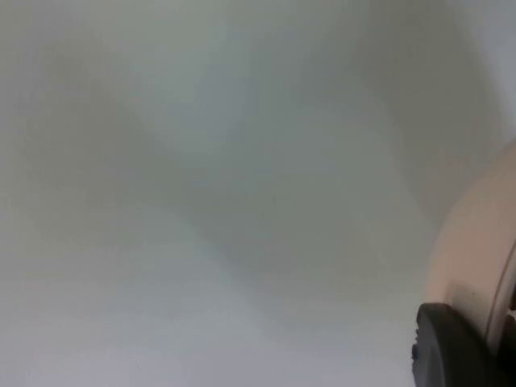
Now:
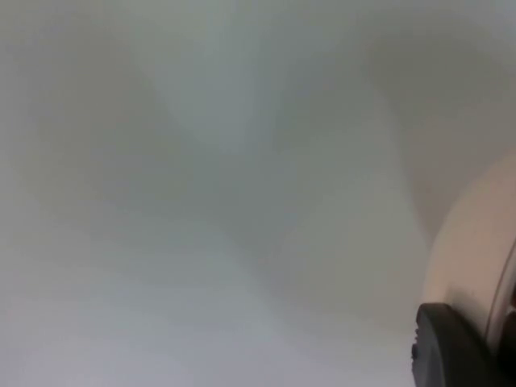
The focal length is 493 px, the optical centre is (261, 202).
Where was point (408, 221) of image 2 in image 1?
[259, 225]
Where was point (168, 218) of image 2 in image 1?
[31, 250]
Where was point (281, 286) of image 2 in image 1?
[150, 299]
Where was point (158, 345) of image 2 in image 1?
[41, 367]
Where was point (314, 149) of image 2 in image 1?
[162, 170]
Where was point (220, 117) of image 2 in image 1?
[67, 150]
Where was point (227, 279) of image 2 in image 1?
[98, 299]
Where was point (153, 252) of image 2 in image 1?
[22, 283]
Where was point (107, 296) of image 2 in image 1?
out of view
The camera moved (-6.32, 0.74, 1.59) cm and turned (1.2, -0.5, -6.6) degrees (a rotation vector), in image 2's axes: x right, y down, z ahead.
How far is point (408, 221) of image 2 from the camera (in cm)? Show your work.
Same point in image 1: (259, 225)
Lens distortion: small
Without the rotation = (259, 225) rotated by (-1.2, 0.5, 6.6) degrees = (260, 235)
Parallax in x = 260 - 408 = -148 px
Pixels from centre = 260 - 261 = -1 px
Depth = (focal length × move right - pixels from centre × move ahead) / parallax = (493 × (-6.32) - (-1) × 1.59) / (-148) = (-3115.76 - (-1.59)) / (-148) = -3114.17 / (-148) = 21.0 cm
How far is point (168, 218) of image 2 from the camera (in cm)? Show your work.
Same point in image 1: (31, 250)
Lens distortion: small
Without the rotation = (31, 250) rotated by (-1.2, 0.5, 6.6) degrees = (31, 234)
Parallax in x = 31 - 168 = -137 px
Pixels from centre = 31 - 261 = -230 px
Depth = (focal length × move right - pixels from centre × move ahead) / parallax = (493 × (-6.32) - (-230) × 1.59) / (-137) = (-3115.76 - (-365.7)) / (-137) = -2750.06 / (-137) = 20.1 cm
